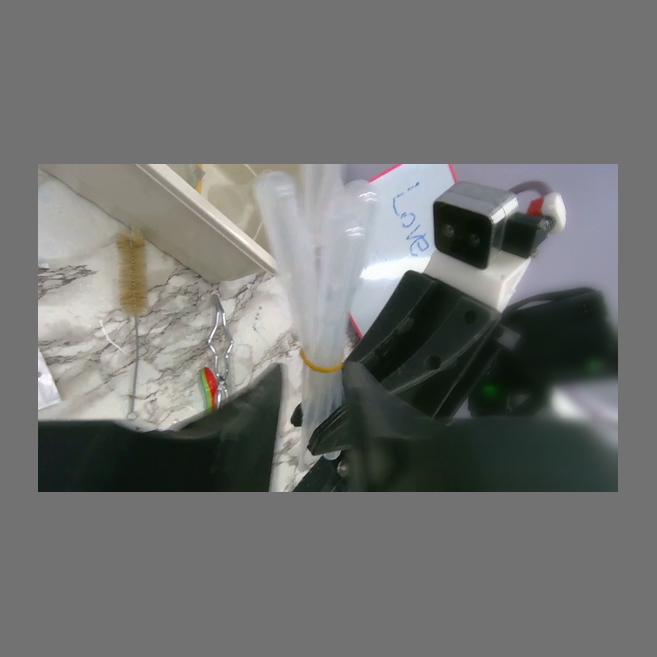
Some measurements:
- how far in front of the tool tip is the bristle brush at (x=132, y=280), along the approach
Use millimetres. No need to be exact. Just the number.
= 167
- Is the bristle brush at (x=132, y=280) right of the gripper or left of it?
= left
